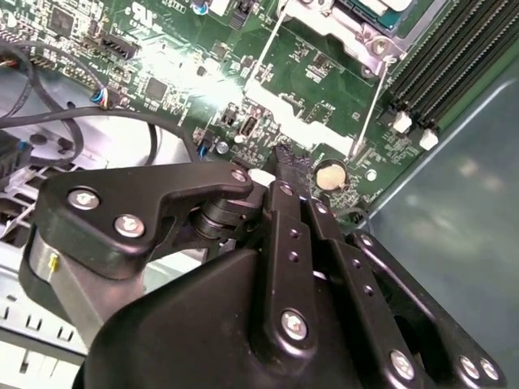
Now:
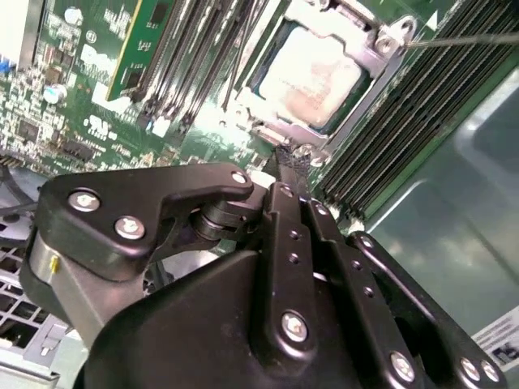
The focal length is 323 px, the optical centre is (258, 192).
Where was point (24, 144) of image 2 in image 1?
[57, 41]
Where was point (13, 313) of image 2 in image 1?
hidden
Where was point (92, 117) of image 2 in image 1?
[134, 4]
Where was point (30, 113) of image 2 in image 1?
[64, 1]
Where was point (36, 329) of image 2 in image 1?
hidden
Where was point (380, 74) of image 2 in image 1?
out of view
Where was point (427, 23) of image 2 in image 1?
out of view
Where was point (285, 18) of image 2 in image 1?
out of view
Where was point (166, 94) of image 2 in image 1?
out of view
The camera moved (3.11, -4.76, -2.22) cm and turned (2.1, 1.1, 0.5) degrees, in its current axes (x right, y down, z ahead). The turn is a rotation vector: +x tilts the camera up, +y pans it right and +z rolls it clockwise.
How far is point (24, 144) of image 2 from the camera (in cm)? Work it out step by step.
In image 1: (57, 41)
Lens distortion: small
Without the rotation = (57, 41) rotated by (-2.1, -1.1, -0.5) degrees = (50, 55)
Parallax in y = 55 − 144 = -89 px
Pixels from centre = 55 − 192 = -137 px
Depth = (focal length × move down − pixels from centre × move ahead) ÷ parallax = (323 × (-4.76) − (-137) × (-2.22)) ÷ (-89) = (-1537.48 − 304.14) ÷ (-89) = -1841.62 ÷ (-89) = 20.7 cm
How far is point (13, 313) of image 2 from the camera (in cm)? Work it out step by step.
In image 1: hidden, so can't triangulate
Depth by eye ≈ 20.2 cm
